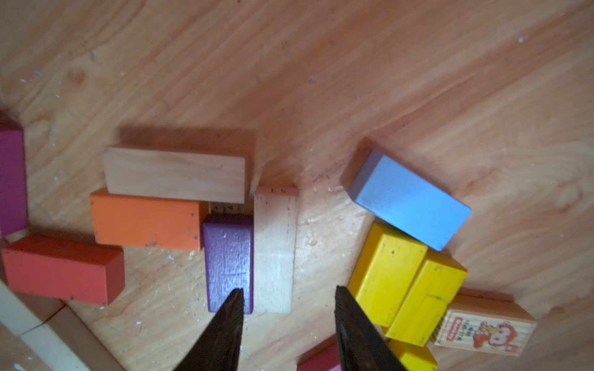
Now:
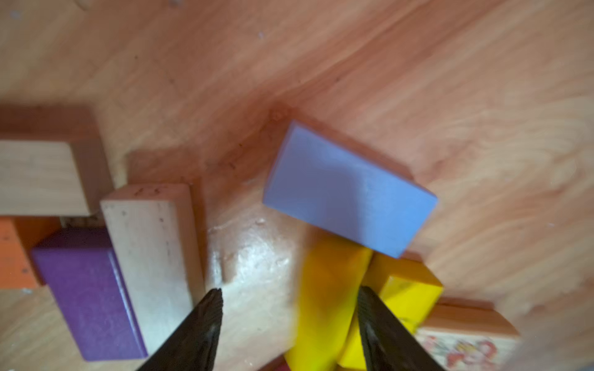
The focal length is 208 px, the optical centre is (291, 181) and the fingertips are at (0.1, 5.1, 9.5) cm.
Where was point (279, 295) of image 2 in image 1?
[345, 276]
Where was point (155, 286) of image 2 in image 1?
[272, 256]
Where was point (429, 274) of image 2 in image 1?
[457, 263]
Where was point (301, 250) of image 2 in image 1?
[366, 242]
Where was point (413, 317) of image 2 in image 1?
[444, 297]
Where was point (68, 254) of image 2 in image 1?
[223, 228]
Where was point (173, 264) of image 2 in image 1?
[288, 240]
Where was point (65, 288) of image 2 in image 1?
[215, 252]
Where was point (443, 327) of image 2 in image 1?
[468, 310]
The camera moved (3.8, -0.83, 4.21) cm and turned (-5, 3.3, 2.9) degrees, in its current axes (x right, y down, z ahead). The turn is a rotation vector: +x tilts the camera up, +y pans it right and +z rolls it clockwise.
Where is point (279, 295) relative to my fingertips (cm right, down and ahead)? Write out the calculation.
Same point in image 1: (345, 276)
Lens distortion: small
Without the rotation = (345, 276) rotated by (5, -3.3, -2.9) degrees = (335, 251)
Disparity in x = 335 - 279 = 56 px
Pixels from centre = 335 - 291 = 44 px
Depth = (focal length * move right - pixels from centre * move ahead) / disparity = (208 * 3.8 - 44 * 4.21) / 56 = (790.4 - 185.24) / 56 = 605.16 / 56 = 10.8 cm
Right of the camera: about -0.6 cm
Down from the camera: about 5.5 cm
From the fingertips = (right, down, depth) - fingertips = (-0.6, 5.5, 10.8) - (0.1, 5.1, 9.5) = (-0.7, 0.4, 1.3) cm
Between the fingers? maybe
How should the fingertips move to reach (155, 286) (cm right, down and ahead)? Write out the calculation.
Same point in image 1: (272, 256)
Lens distortion: small
Without the rotation = (272, 256) rotated by (5, -3.3, -2.9) degrees = (264, 238)
Disparity in x = 264 - 155 = 109 px
Pixels from centre = 264 - 291 = -27 px
Depth = (focal length * move right - pixels from centre * move ahead) / disparity = (208 * 3.8 - (-27) * 4.21) / 109 = (790.4 - (-113.67)) / 109 = 904.07 / 109 = 8.3 cm
Right of the camera: about -5.4 cm
Down from the camera: about 3.9 cm
From the fingertips = (right, down, depth) - fingertips = (-5.4, 3.9, 8.3) - (0.1, 5.1, 9.5) = (-5.5, -1.2, -1.2) cm
Between the fingers? no
